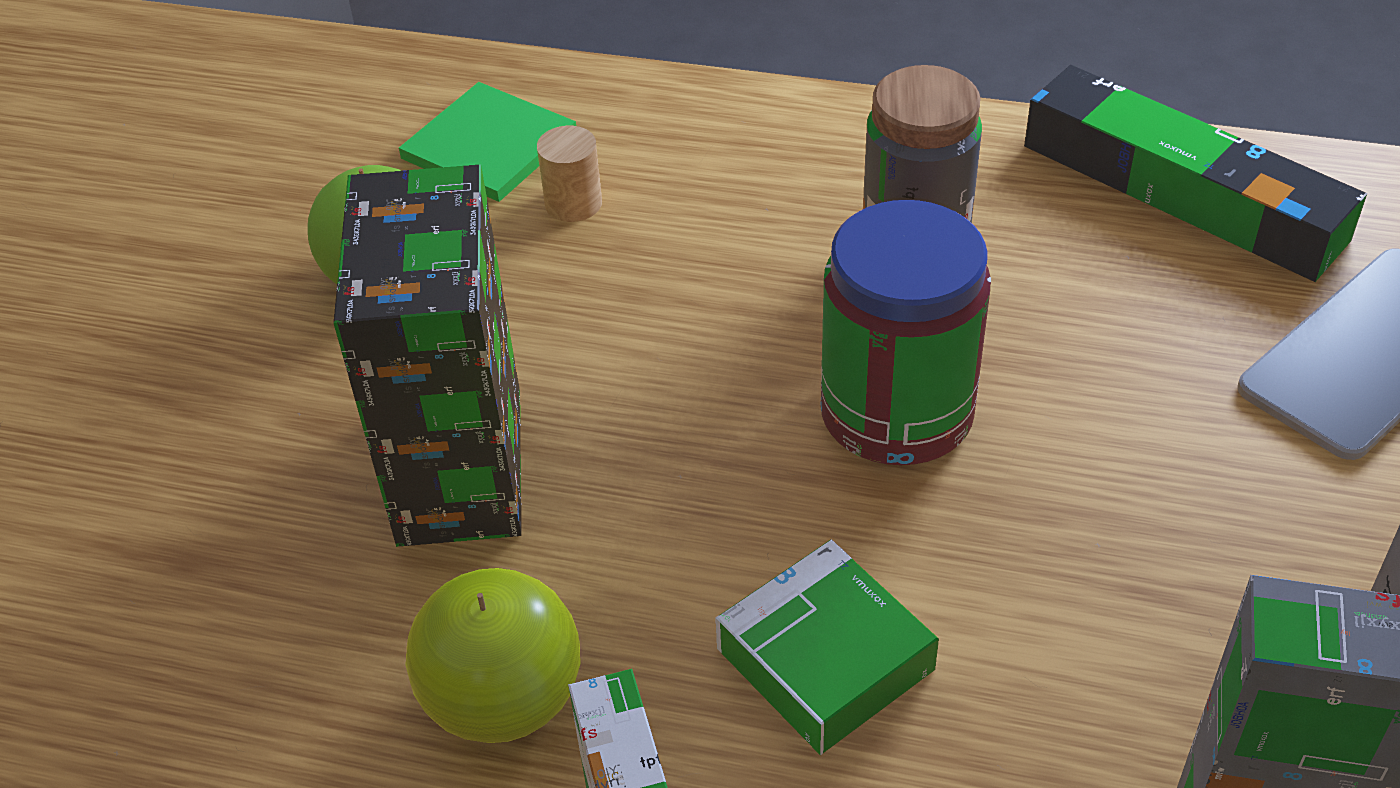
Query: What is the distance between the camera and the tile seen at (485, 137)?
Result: Around 1061 millimeters.
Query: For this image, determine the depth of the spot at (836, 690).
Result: Around 752 millimeters.
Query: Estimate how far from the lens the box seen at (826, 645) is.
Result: Around 769 millimeters.
